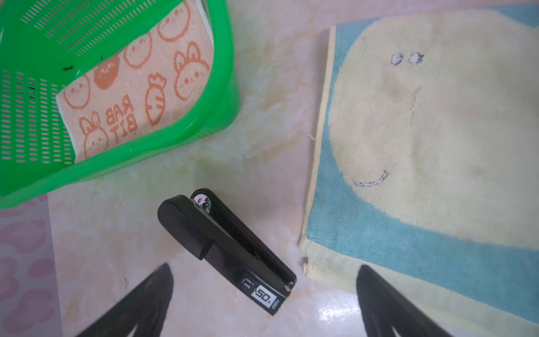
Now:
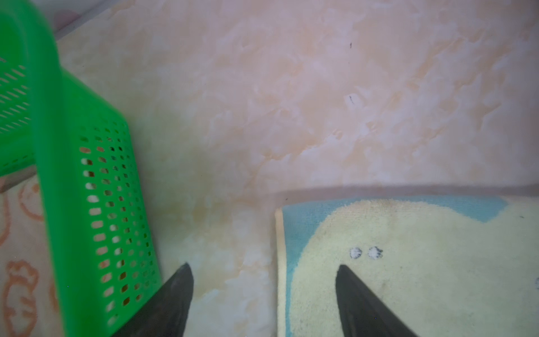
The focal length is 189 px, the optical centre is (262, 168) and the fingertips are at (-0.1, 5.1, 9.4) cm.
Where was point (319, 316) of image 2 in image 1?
[354, 112]
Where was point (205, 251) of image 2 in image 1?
[273, 76]
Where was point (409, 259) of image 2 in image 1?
[450, 64]
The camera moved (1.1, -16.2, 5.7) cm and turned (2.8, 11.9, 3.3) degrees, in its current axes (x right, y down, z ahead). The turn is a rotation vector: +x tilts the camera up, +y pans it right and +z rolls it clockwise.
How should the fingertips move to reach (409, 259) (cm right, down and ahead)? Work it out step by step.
In image 1: (450, 64)
Lens distortion: small
Corrected for the turn = (450, 64) rotated by (-2.8, -11.9, -3.3) degrees = (377, 82)
Disparity in y = 82 - 259 = -177 px
Pixels from centre = 82 - 168 = -86 px
Depth = (focal length * move down - pixels from centre * move ahead) / disparity = (189 * (-16.2) - (-86) * 5.7) / (-177) = (-3061.8 - (-490.2)) / (-177) = -2571.6 / (-177) = 14.5 cm
Right of the camera ~ 11.4 cm
Down from the camera ~ 6.6 cm
From the fingertips = (right, down, depth) - fingertips = (11.4, 6.6, 14.5) - (-0.1, 5.1, 9.4) = (11.5, 1.5, 5.1) cm
Is that point where the fingertips would close? no
